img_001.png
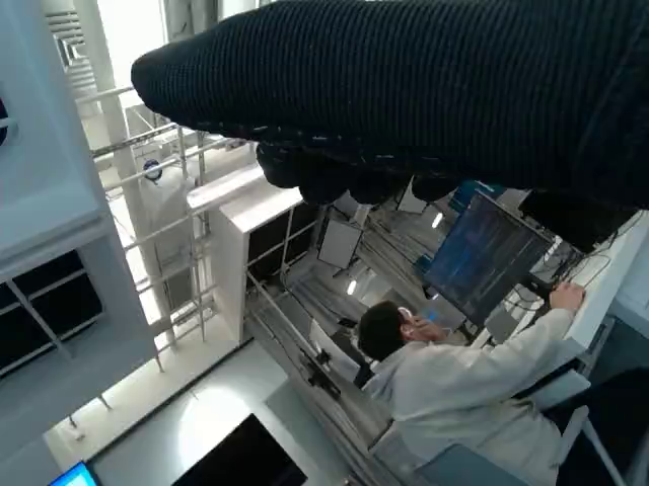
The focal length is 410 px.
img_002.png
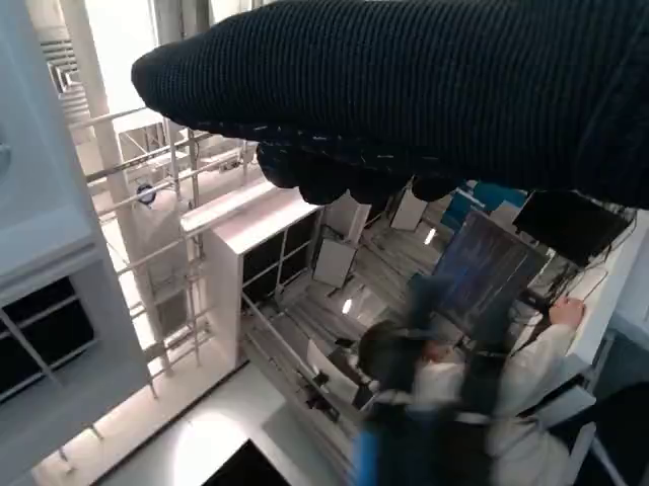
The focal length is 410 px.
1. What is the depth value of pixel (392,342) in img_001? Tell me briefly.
Roughly 1.28 metres.
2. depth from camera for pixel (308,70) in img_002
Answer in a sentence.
I'd say 0.06 metres.
